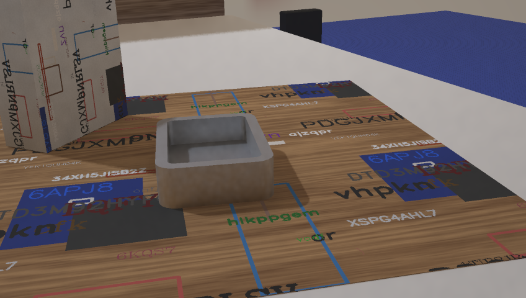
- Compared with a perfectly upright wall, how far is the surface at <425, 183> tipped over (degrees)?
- 90°.
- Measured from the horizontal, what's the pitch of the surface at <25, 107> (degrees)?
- 90°.
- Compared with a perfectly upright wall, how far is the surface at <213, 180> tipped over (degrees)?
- 0°.
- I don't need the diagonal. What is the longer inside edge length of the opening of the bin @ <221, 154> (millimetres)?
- 65 mm.
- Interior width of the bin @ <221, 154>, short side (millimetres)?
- 45 mm.
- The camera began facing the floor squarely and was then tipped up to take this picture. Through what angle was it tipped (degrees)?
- 69°.
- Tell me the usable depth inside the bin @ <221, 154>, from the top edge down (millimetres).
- 15 mm.
